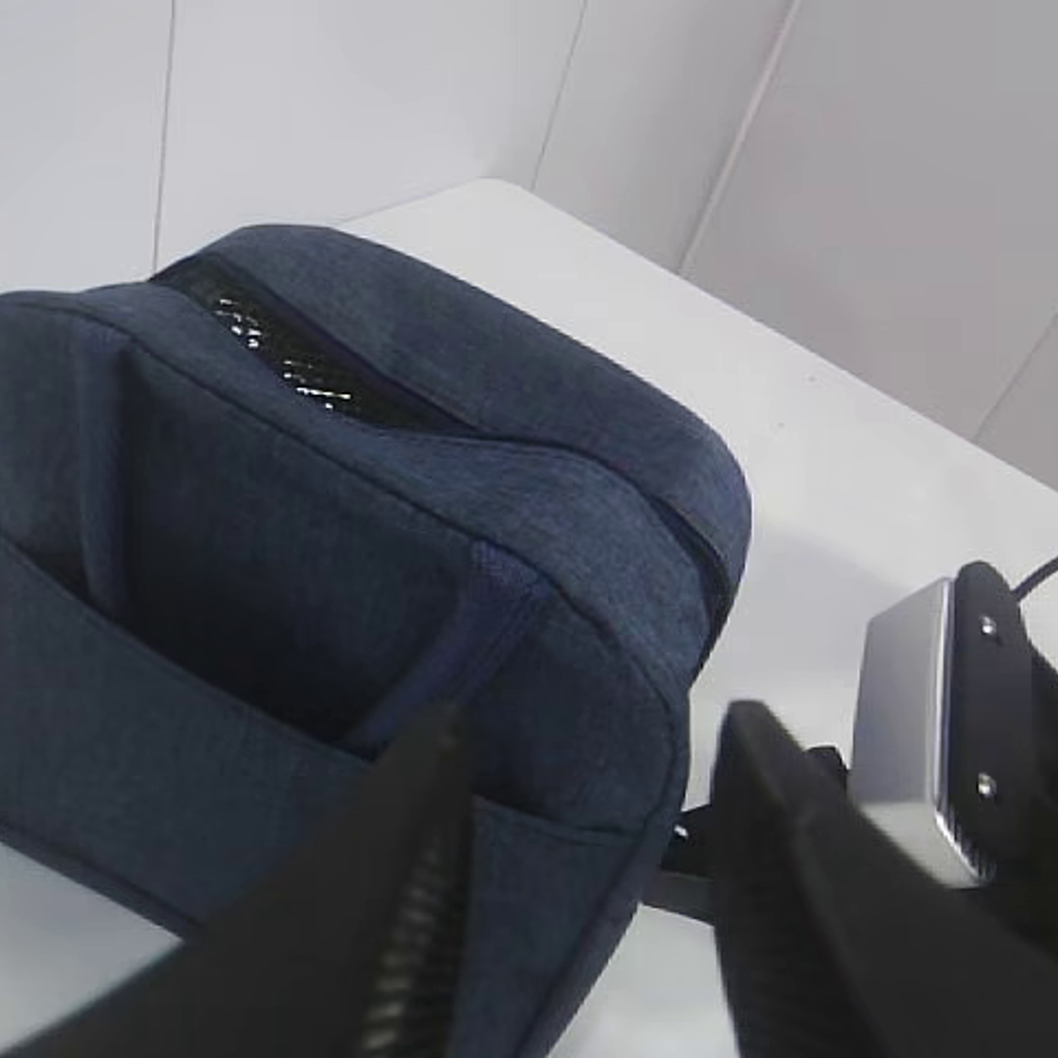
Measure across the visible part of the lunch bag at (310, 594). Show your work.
Real size: about 22.4 cm
Edge pixels: (163, 924), (452, 279)
Size in the image = sqrt((452 - 163)^2 + (924 - 279)^2) = 707 px
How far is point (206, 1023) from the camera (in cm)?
6.4
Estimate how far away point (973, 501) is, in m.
0.71
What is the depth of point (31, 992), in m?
0.33
